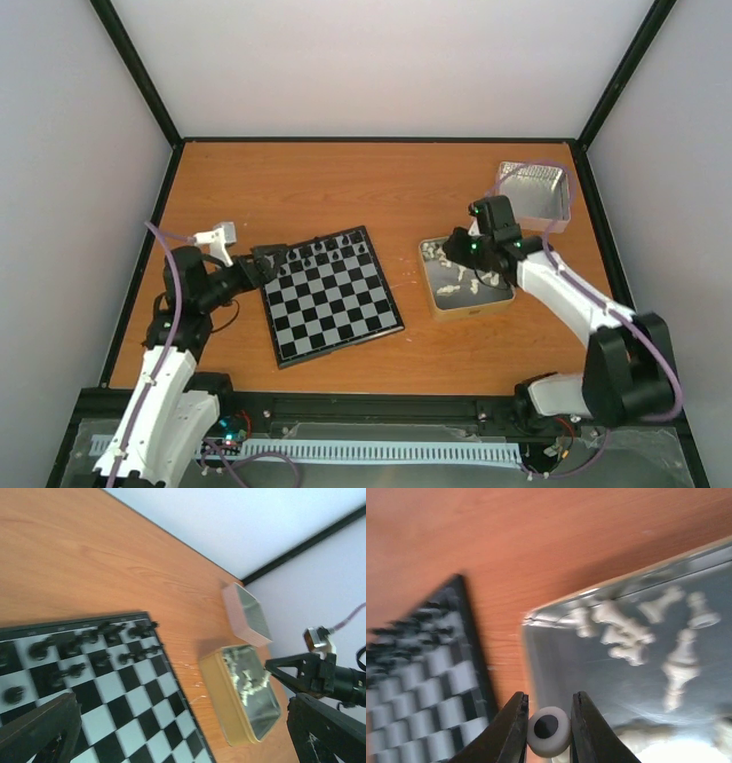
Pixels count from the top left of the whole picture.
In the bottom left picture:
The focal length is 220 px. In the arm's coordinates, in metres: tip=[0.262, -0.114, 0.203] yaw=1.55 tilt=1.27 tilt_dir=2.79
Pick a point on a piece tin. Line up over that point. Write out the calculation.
Piece tin: pixel (228, 717)
Going straight down, the gripper lands at: (29, 760)
Gap right in the image ≈ 0.294 m
Gap up in the image ≈ 0.099 m
Image right, in the arm's axes = (cos(yaw), sin(yaw)) = (cos(1.55), sin(1.55)) = (0.021, 1.000)
Image up, in the arm's axes = (-sin(yaw), cos(yaw)) = (-1.000, 0.021)
Move = gap right × image right + gap up × image up = 0.294 × (0.021, 1.000) + 0.099 × (-1.000, 0.021) = (-0.093, 0.296) m
Goal = tip + move = (0.262, -0.114) + (-0.093, 0.296) = (0.169, 0.182) m
Distance to move = √((-0.093)² + 0.296²) = 0.310 m
Lined up before moving (within 0.02 m)? 0.310 ≥ 0.02, so no
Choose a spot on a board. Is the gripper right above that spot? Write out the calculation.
Board: pixel (114, 688)
Going straight down, the gripper lands at: (29, 760)
Gap right in the image ≈ 0.059 m
Gap up in the image ≈ 0.081 m
Image right, in the arm's axes = (cos(yaw), sin(yaw)) = (cos(1.55), sin(1.55)) = (0.021, 1.000)
Image up, in the arm's axes = (-sin(yaw), cos(yaw)) = (-1.000, 0.021)
Move = gap right × image right + gap up × image up = 0.059 × (0.021, 1.000) + 0.081 × (-1.000, 0.021) = (-0.080, 0.061) m
Goal = tip + move = (0.262, -0.114) + (-0.080, 0.061) = (0.182, -0.053) m
Distance to move = √((-0.080)² + 0.061²) = 0.101 m
Lined up (within 0.02 m)? 0.101 ≥ 0.02, so no
